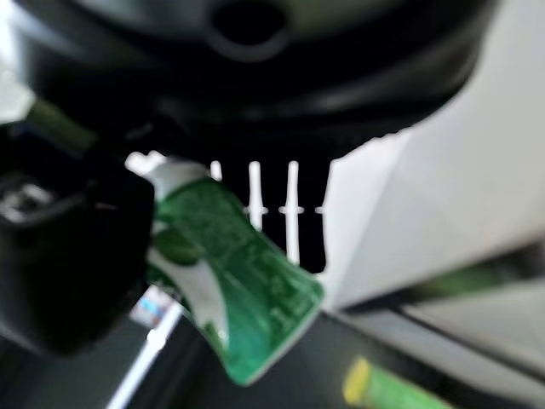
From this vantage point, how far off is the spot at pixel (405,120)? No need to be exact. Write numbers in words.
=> Six centimetres
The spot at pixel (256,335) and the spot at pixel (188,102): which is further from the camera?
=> The spot at pixel (256,335)
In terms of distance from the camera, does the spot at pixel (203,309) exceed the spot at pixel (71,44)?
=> Yes
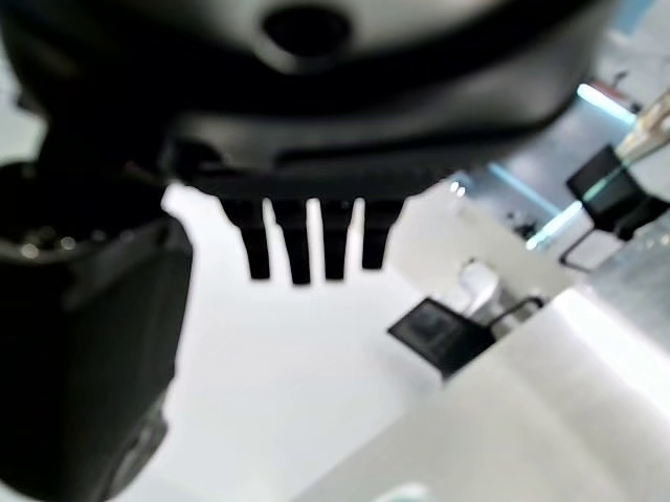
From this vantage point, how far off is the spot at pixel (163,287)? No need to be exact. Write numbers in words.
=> Seven centimetres
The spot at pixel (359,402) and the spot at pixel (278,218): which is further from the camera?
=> The spot at pixel (359,402)
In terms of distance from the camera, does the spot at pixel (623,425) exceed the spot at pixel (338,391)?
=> No
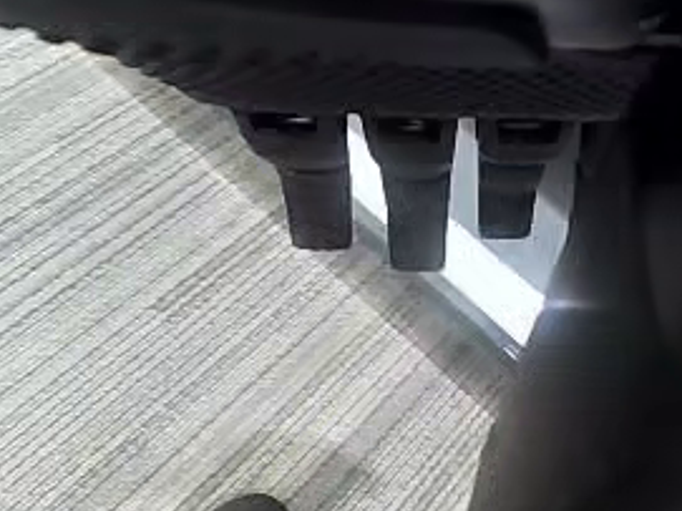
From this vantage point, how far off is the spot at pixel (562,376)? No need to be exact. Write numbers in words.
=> Eight centimetres
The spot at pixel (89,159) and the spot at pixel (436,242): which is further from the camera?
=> The spot at pixel (89,159)
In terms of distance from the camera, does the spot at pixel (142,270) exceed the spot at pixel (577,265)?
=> Yes
